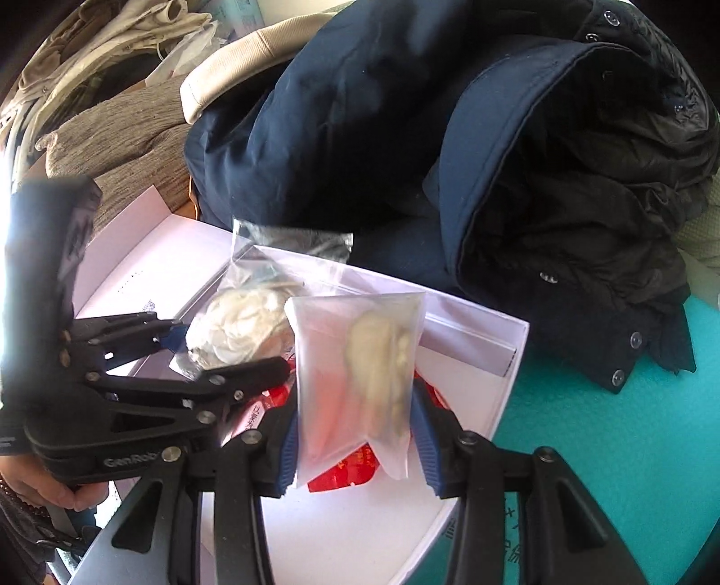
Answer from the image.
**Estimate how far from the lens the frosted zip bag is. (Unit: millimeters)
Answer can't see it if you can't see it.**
Somewhere near 109 mm.

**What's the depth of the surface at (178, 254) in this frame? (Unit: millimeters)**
242 mm or so.

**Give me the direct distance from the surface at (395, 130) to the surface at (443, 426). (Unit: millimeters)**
Just about 153 mm.

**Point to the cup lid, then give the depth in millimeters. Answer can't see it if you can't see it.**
can't see it

